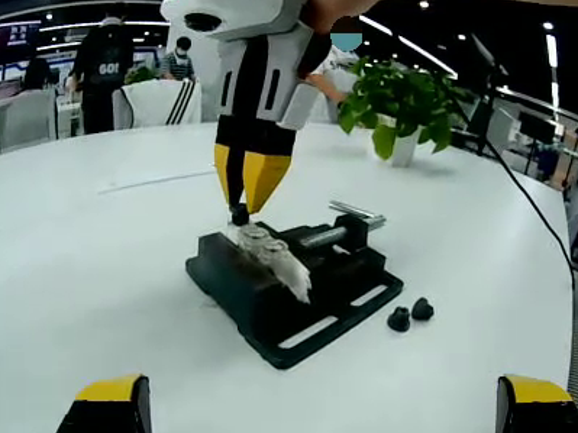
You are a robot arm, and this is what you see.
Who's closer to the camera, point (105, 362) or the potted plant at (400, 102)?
point (105, 362)
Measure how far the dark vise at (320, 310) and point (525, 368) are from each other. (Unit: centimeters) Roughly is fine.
18 cm
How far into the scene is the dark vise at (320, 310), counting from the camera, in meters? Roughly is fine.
0.22 m
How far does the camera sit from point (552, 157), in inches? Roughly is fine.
140 in
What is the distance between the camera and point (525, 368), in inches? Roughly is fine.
7 in
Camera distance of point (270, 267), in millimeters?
202 mm
